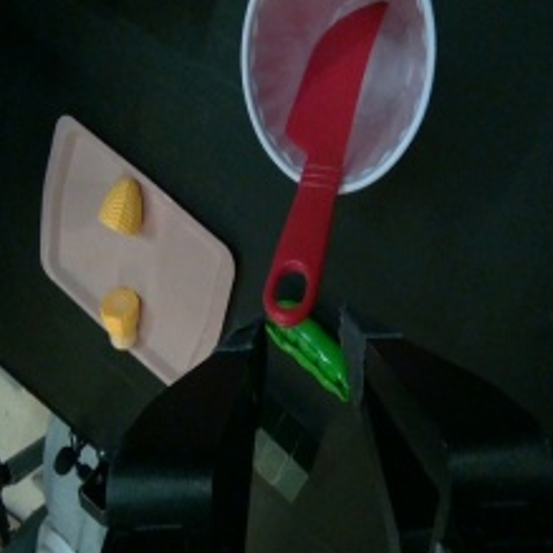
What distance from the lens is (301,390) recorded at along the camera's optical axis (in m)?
0.385

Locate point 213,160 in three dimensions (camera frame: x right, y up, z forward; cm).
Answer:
(-5.7, 7.8, 35.9)

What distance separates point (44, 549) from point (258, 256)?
736 mm

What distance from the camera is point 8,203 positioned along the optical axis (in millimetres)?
479

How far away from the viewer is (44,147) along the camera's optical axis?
43.3 centimetres

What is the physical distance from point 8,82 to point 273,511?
455 millimetres

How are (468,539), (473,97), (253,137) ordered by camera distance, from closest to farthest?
(468,539) → (473,97) → (253,137)

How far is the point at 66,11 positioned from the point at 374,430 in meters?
0.417

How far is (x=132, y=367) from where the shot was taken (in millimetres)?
459

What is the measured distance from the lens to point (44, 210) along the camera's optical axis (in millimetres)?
440

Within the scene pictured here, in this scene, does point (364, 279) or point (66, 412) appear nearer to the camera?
point (364, 279)

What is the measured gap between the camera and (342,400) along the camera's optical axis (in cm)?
33.9

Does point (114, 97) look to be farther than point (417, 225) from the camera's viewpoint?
Yes

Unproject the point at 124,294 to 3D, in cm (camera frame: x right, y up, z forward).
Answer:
(-16.0, -1.4, 42.2)

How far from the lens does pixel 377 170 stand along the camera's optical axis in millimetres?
203

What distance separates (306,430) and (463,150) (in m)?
0.238

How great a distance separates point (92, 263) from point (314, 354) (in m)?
0.265

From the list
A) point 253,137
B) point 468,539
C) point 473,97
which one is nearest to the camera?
point 468,539

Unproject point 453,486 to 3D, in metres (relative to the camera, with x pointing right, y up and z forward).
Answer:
(0.032, -0.028, 0.070)

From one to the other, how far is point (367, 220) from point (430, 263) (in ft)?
0.182

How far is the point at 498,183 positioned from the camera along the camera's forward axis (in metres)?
0.279

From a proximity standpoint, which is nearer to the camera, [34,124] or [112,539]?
[112,539]

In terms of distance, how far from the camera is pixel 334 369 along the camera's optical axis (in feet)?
1.109
